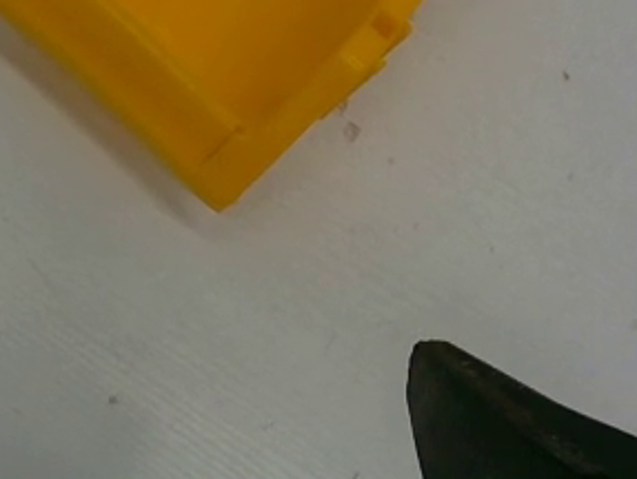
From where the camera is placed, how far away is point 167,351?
284mm

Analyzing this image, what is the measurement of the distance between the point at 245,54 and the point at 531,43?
0.400 ft

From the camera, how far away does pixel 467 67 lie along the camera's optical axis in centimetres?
35.2

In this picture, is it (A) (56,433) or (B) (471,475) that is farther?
(A) (56,433)

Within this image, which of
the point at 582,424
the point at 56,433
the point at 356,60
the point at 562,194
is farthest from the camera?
the point at 562,194

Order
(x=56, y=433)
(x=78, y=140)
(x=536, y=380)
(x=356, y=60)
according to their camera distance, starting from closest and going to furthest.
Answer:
1. (x=356, y=60)
2. (x=56, y=433)
3. (x=78, y=140)
4. (x=536, y=380)

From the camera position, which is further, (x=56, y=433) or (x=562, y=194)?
(x=562, y=194)

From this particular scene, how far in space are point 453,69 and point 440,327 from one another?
10.2cm

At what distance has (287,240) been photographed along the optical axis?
309 mm

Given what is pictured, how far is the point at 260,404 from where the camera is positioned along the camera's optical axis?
0.29 metres

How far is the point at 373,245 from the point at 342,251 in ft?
0.04

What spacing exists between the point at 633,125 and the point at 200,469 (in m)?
0.23

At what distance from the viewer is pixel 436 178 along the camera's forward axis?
336mm

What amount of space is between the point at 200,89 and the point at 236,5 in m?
0.07

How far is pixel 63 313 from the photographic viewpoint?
0.28 meters

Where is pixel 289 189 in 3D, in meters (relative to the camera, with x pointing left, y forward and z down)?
(0.011, 0.313, -0.018)

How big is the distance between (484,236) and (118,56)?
6.07 inches

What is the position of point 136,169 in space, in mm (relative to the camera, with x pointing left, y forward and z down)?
(63, 294, -24)

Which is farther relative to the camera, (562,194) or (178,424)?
(562,194)

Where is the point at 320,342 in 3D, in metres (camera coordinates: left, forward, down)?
(0.000, 0.304, 0.036)

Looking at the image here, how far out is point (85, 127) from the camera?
291mm

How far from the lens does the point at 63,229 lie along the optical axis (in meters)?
0.28

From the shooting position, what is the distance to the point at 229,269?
0.980ft
